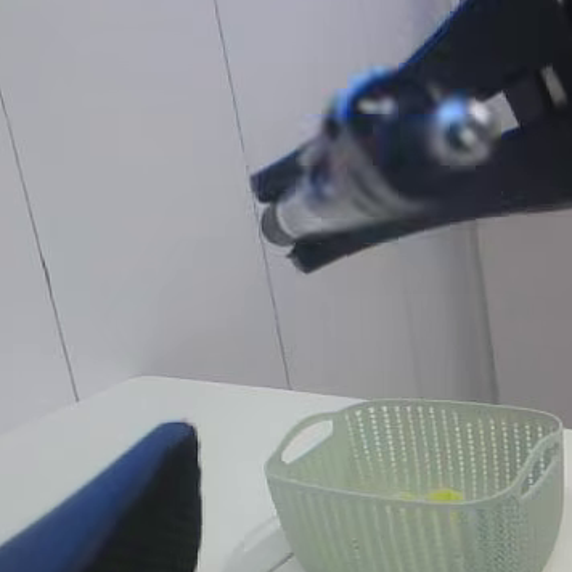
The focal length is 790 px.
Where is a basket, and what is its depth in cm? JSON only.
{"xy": [423, 543], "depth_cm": 51.2}
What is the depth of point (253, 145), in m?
1.366
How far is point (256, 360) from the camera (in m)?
1.375
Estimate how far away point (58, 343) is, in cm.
109.4
